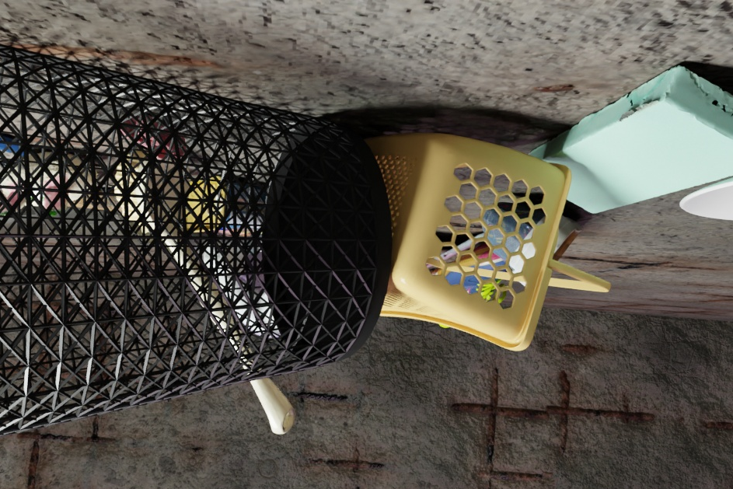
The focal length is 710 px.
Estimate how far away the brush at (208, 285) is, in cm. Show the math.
Edge pixels: (118, 163), (295, 417)
Real size parallel to the image plane ≈ 26.2 cm
Size in the image = √((295 - 118)² + (417 - 163)²) = 310 px
Depth = focal length × real size / size in the image = 710 × 26.2 / 310 = 60.0 cm
